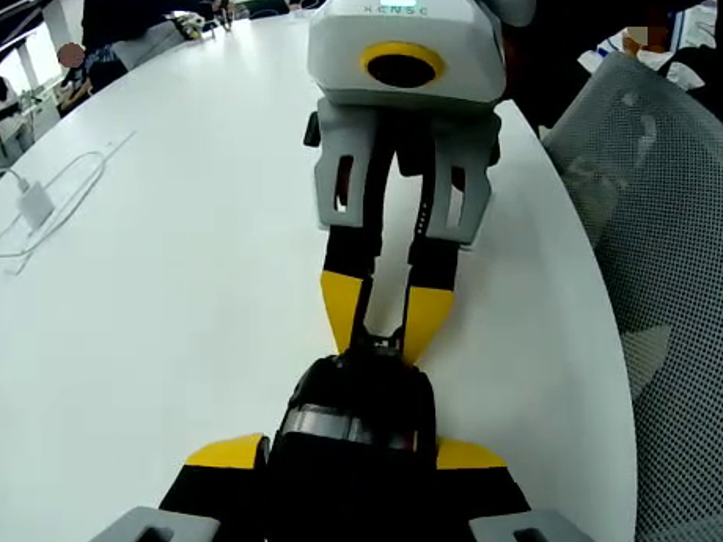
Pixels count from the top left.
The picture puts the spot at (x=524, y=300) at a depth of 20.1 cm.
The picture puts the spot at (x=189, y=286) at a depth of 21.4 cm.
The picture puts the spot at (x=481, y=344) at a depth of 18.3 cm.
The picture puts the spot at (x=546, y=501) at a depth of 12.3 cm.
The picture puts the spot at (x=209, y=352) at a depth of 18.2 cm.
The picture puts the spot at (x=267, y=305) at a depth of 20.3 cm.
